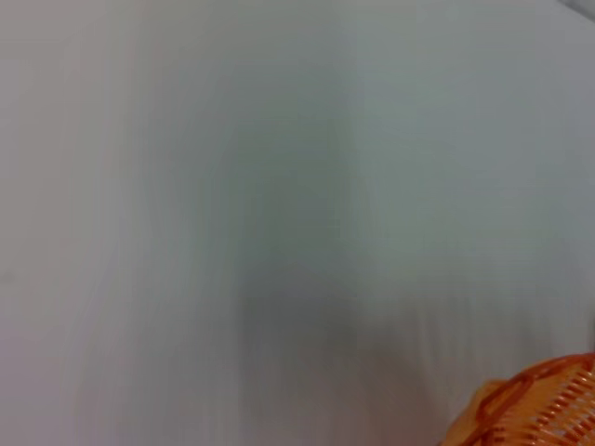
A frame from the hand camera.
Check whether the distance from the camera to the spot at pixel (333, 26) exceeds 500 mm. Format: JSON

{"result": false}

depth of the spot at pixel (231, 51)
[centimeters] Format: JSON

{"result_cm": 24.5}

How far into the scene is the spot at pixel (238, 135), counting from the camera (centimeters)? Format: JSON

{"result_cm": 23.7}

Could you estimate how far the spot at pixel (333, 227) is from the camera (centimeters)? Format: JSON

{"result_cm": 25.7}

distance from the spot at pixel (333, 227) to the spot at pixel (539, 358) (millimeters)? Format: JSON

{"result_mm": 160}

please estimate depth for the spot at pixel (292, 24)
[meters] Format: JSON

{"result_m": 0.270}

